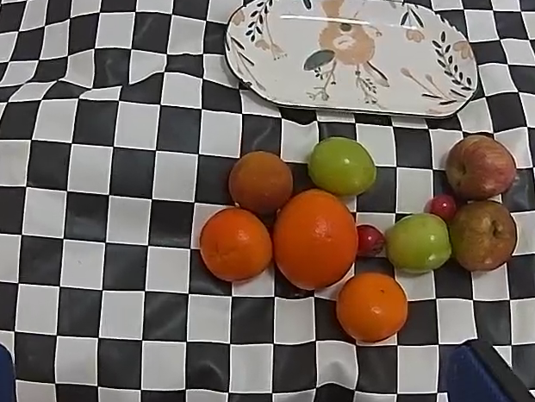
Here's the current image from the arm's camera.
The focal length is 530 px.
Q: For a two-finger grasp, how wide is the smaller orange at column 237, row 242?
A: 63 mm
Q: depth check: the oval flowered plate at column 350, row 58 vs the smaller orange at column 237, row 242, which is farther
A: the oval flowered plate
Q: will need to grip the brownish fruit at column 259, row 182, how wide is it
A: 58 mm
Q: Which of the big orange at column 315, row 239 and the checkered cloth at column 139, row 51 is the camera farther from?
A: the checkered cloth
